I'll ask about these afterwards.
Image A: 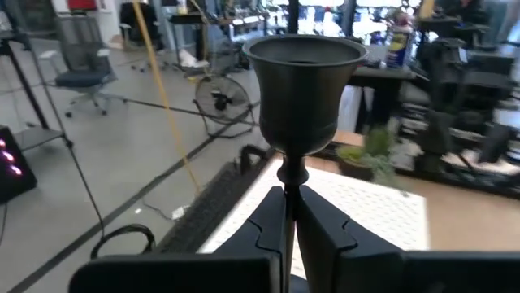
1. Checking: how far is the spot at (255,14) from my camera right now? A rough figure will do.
Approximately 484 cm
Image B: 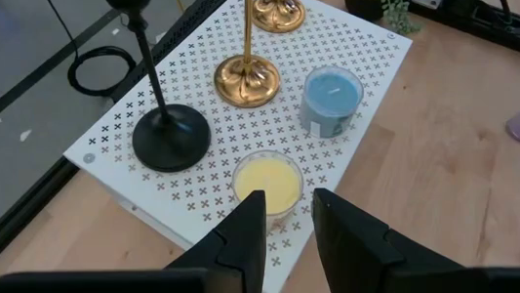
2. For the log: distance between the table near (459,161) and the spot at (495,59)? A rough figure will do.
Approximately 24 cm
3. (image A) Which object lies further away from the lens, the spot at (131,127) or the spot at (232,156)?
The spot at (131,127)
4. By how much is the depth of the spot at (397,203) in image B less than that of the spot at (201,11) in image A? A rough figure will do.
350 cm
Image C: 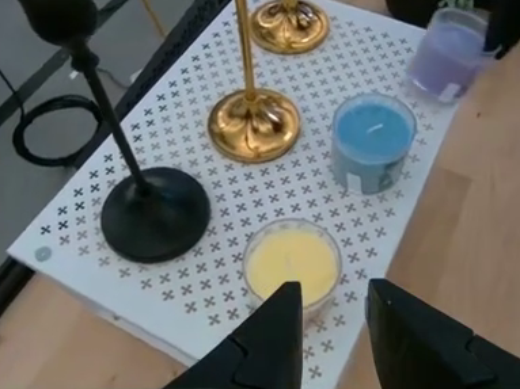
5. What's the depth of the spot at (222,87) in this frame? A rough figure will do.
Approximately 35 cm
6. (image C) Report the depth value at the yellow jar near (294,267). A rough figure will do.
Approximately 22 cm
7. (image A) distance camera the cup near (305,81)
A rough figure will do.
Approximately 8 cm
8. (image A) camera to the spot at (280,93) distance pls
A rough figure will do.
Approximately 8 cm
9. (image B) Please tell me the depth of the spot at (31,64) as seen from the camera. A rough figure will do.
Approximately 157 cm
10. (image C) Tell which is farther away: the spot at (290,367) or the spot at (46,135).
The spot at (46,135)
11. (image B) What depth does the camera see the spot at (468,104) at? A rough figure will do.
Approximately 50 cm
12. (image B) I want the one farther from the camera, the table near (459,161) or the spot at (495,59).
The spot at (495,59)
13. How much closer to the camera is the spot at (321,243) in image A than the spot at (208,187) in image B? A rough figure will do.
20 cm
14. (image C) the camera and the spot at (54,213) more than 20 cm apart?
Yes
